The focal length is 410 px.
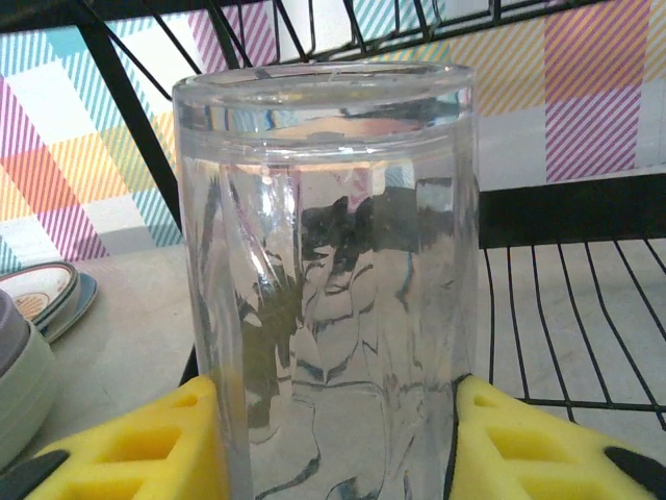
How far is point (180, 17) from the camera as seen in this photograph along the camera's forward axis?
0.435 m

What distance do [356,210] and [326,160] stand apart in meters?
0.011

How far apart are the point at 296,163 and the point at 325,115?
11 mm

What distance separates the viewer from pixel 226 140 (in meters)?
0.080

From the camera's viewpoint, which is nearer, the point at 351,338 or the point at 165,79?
the point at 351,338

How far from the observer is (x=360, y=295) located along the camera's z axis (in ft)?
0.274

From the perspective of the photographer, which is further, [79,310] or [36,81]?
[36,81]

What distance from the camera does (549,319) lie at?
10.93 inches

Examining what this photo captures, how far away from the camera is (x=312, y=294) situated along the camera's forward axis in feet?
0.270

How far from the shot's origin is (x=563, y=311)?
11.02 inches

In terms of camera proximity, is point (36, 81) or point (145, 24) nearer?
point (145, 24)

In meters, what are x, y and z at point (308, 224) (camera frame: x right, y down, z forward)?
(-0.004, -0.005, 0.080)

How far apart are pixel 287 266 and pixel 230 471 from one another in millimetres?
49

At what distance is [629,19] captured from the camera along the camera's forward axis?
0.376 m

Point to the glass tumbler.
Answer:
(328, 293)

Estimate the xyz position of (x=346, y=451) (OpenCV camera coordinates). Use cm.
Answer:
(0.4, 4.2, 8.6)

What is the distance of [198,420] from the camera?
7.4cm

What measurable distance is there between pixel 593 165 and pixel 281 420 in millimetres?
486
